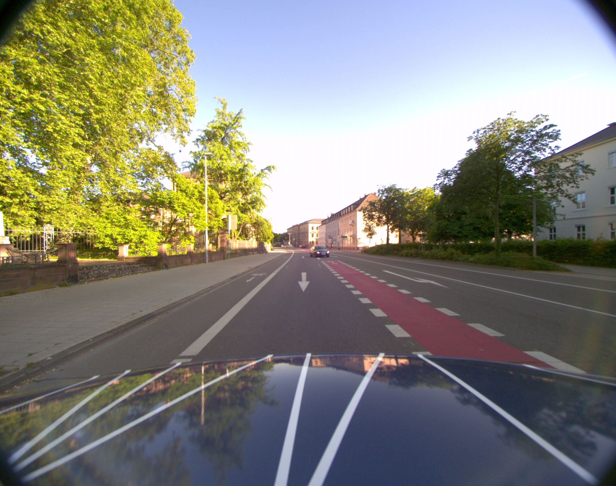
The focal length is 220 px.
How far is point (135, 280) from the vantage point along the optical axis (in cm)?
939

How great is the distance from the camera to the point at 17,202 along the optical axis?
1467 cm

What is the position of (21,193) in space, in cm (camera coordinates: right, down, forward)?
(-1955, -348, 1467)

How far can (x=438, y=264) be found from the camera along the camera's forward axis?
17567 mm

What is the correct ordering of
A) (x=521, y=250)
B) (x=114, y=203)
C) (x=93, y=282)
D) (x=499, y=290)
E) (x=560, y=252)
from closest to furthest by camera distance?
(x=499, y=290) → (x=93, y=282) → (x=560, y=252) → (x=521, y=250) → (x=114, y=203)

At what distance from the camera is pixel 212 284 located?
880cm

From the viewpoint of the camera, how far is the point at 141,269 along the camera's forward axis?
1164 centimetres

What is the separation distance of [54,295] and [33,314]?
7.54ft

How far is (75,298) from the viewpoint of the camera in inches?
253

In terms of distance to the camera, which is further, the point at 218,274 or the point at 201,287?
the point at 218,274

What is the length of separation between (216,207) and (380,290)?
48.0ft

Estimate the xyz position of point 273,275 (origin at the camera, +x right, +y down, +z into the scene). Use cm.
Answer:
(-196, 164, 1182)

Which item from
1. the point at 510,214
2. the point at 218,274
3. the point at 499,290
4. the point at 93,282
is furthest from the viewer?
the point at 510,214

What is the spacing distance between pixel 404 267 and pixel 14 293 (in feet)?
55.3

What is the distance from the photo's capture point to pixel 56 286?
714 centimetres

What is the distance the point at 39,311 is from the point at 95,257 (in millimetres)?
13790

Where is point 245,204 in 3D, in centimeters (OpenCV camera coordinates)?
(-846, -535, 2867)

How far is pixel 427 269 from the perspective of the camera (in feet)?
43.9

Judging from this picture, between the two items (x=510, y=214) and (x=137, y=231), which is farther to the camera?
(x=510, y=214)

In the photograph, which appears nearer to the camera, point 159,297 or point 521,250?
point 159,297

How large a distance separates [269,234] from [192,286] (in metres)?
32.9

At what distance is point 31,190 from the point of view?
1482 cm

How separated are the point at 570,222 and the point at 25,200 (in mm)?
55426
